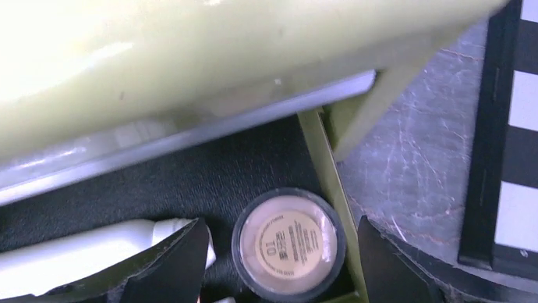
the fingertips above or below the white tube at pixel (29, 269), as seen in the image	above
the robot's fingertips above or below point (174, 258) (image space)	above
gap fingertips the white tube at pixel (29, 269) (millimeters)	124
